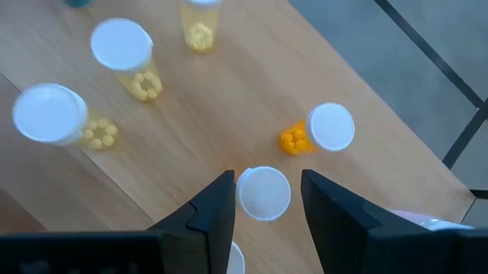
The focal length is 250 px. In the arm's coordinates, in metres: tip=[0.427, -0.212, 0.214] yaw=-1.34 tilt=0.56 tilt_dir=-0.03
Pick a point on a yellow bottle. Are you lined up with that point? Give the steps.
Yellow bottle: at (197, 38)
Going straight down, the gripper lands at: (272, 179)
Gap right in the picture ≈ -0.040 m
Gap up in the picture ≈ 0.102 m
Picture right, in the arm's axes = (cos(yaw), sin(yaw)) = (cos(-1.34), sin(-1.34)) = (0.229, -0.973)
Picture up, in the arm's axes = (-sin(yaw), cos(yaw)) = (0.973, 0.229)
Move = gap right × picture right + gap up × picture up = -0.040 × (0.229, -0.973) + 0.102 × (0.973, 0.229) = (0.090, 0.062) m
New position = tip + move = (0.427, -0.212) + (0.090, 0.062) = (0.517, -0.150) m
Distance to move = √(0.090² + 0.062²) = 0.109 m
Lined up (within 0.02 m)? 0.109 ≥ 0.02, so no
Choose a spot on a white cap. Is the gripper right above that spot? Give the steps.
White cap: at (49, 111)
Going straight down, the gripper lands at: (272, 179)
Gap right in the picture ≈ -0.098 m
Gap up in the picture ≈ 0.028 m
Picture right, in the arm's axes = (cos(yaw), sin(yaw)) = (cos(-1.34), sin(-1.34)) = (0.229, -0.973)
Picture up, in the arm's axes = (-sin(yaw), cos(yaw)) = (0.973, 0.229)
Move = gap right × picture right + gap up × picture up = -0.098 × (0.229, -0.973) + 0.028 × (0.973, 0.229) = (0.005, 0.102) m
New position = tip + move = (0.427, -0.212) + (0.005, 0.102) = (0.432, -0.110) m
Distance to move = √(0.005² + 0.102²) = 0.102 m
Lined up (within 0.02 m)? 0.102 ≥ 0.02, so no
